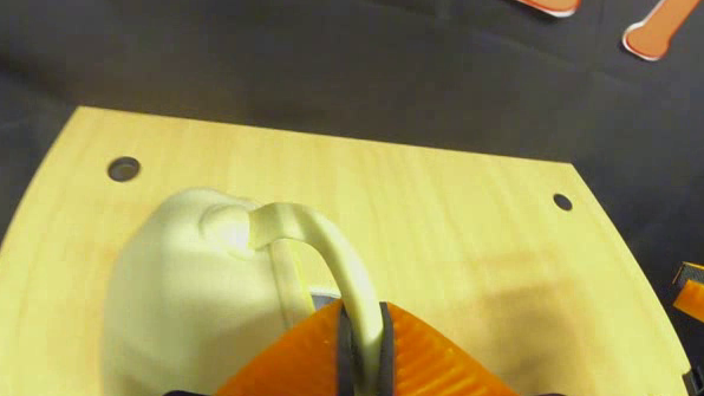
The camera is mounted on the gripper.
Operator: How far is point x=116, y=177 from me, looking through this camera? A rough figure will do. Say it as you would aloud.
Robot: forty-four centimetres
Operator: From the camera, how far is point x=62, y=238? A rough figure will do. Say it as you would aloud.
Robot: thirty-seven centimetres
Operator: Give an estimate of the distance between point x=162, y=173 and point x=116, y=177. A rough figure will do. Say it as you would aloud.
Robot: seven centimetres
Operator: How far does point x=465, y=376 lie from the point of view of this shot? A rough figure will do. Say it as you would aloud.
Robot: nine centimetres
